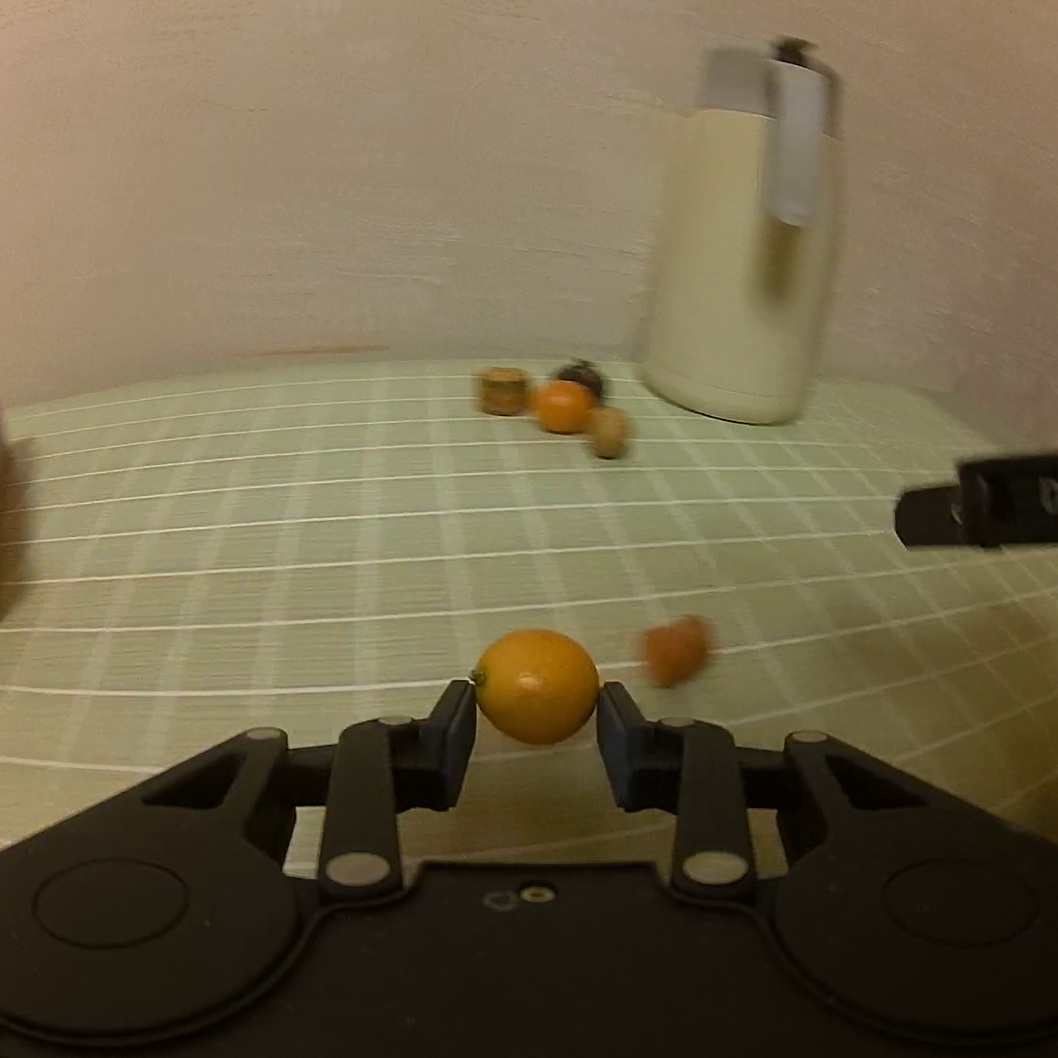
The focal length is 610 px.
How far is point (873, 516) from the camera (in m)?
0.316
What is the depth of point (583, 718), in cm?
14.5
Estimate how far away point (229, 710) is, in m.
0.177
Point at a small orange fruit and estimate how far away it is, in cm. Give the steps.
Location: (537, 681)
Edges: (494, 642), (579, 727)
Size in the image = sqrt((579 - 494)**2 + (727 - 642)**2) = 120 px
Real size ~ 3.0 cm
Depth = focal length * real size / size in the image = 610 * 3.0 / 120 = 15.2 cm
